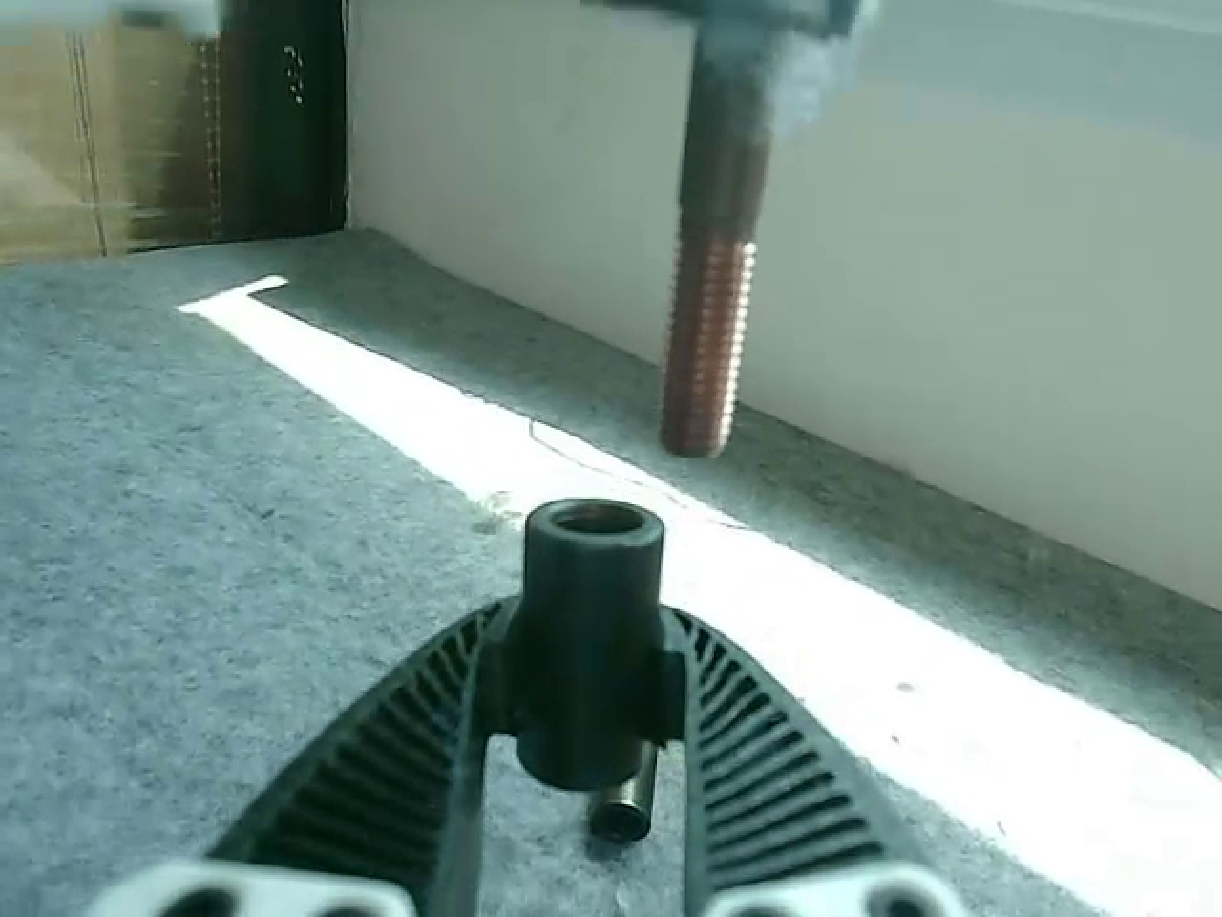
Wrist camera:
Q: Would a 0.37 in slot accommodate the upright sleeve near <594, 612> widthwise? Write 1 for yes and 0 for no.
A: 0
